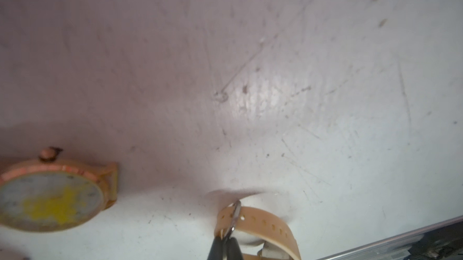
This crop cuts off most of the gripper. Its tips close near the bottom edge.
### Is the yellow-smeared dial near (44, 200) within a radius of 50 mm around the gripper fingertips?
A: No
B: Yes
A: No

